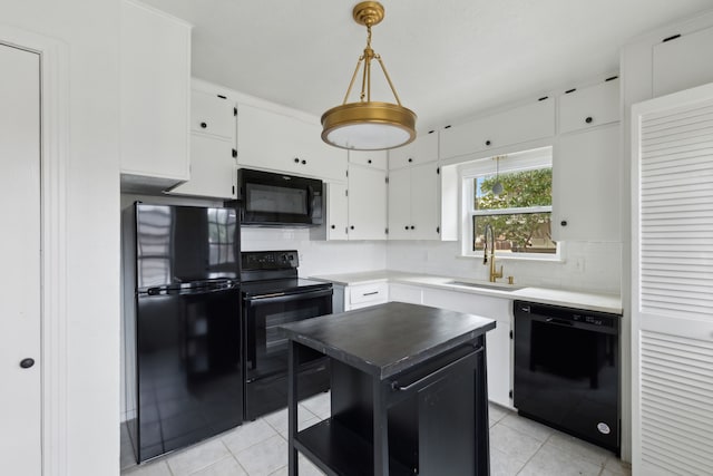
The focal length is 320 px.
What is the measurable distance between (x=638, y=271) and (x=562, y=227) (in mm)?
716

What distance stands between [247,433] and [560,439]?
218 centimetres

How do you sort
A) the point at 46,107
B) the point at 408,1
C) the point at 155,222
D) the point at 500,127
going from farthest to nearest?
the point at 500,127 > the point at 155,222 > the point at 408,1 > the point at 46,107

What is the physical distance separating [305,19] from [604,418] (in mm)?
2999

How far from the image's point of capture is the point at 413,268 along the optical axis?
394 cm

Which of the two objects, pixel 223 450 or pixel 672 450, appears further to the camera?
pixel 223 450

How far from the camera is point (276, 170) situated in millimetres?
2881

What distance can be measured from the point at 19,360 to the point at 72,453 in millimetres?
481

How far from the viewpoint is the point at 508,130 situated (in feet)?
9.21

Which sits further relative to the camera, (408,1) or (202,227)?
(202,227)

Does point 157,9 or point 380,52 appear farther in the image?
point 380,52

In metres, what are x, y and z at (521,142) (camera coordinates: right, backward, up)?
(1.40, -2.73, 0.81)

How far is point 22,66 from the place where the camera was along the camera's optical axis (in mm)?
1323

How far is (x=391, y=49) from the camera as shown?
2029mm

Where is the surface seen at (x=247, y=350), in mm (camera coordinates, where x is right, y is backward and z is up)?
(-800, -2371, -829)

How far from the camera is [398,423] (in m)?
1.38

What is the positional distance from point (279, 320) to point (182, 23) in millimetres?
2048

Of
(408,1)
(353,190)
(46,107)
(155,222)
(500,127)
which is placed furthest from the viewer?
(353,190)

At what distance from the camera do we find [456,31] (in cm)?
186

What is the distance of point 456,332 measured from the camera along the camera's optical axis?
1.42 m

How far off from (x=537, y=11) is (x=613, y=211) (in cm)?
142

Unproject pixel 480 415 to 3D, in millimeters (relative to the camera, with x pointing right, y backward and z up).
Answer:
(612, -1586, -873)

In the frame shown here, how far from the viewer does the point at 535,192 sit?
3.01 metres
